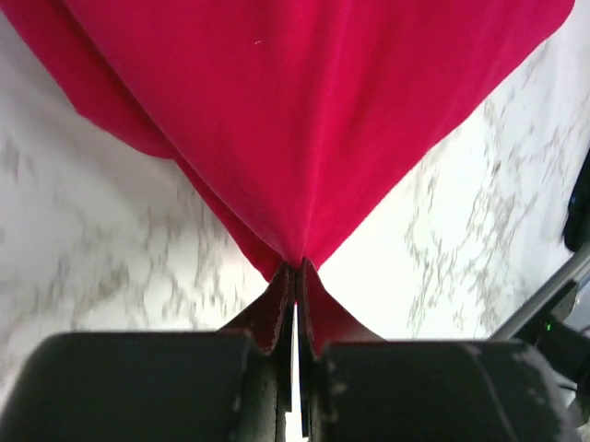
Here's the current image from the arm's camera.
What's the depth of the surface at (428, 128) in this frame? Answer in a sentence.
Looking through the camera, the surface at (428, 128) is about 7.7 in away.
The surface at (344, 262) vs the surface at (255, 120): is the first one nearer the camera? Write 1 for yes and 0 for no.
0
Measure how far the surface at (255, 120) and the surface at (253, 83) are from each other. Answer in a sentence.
The vector from the surface at (255, 120) to the surface at (253, 83) has a length of 0.6 in.
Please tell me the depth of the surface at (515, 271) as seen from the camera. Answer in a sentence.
From where the picture was taken, the surface at (515, 271) is about 15.3 in away.
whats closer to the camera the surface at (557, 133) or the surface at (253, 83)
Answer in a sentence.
Depth-wise, of the surface at (557, 133) and the surface at (253, 83), the nearer is the surface at (253, 83).
